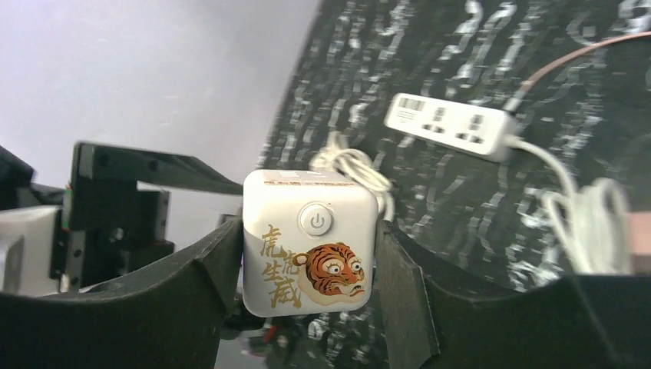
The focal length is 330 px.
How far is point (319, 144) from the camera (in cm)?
61.4
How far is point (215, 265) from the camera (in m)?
0.110
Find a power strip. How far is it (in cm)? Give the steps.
Position in the image: (470, 128)
Endpoints: (444, 145), (457, 102)
Size in the image = √((457 - 444)² + (145 - 102)²) = 45 px
True size ≈ 5.1 cm
Depth = focal length × true size / size in the image = 330 × 5.1 / 45 = 37.4 cm
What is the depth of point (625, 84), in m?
0.291
